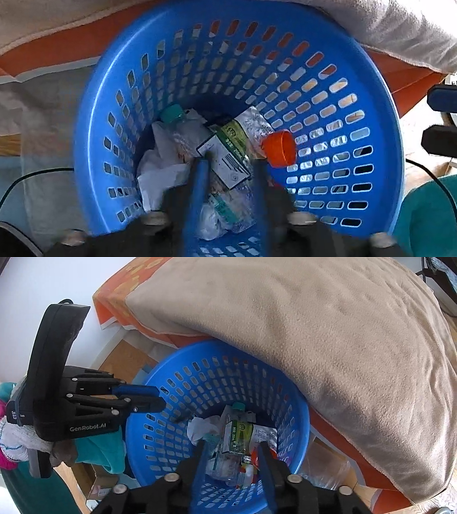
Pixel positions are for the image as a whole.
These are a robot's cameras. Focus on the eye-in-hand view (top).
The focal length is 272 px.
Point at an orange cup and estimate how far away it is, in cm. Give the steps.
Pixel: (280, 148)
Edge pixels: (275, 131), (283, 167)
Apparent size = sqrt((283 - 275)**2 + (167 - 131)**2) = 37 px
Real size ~ 4.5 cm
Depth = focal length * real size / apparent size = 272 * 4.5 / 37 = 33.1 cm
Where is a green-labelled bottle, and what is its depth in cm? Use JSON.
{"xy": [230, 155], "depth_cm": 29.0}
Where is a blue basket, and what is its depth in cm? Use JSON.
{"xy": [379, 128], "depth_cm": 21.9}
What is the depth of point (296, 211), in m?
0.08
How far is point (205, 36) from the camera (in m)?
0.24
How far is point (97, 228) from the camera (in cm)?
12.2
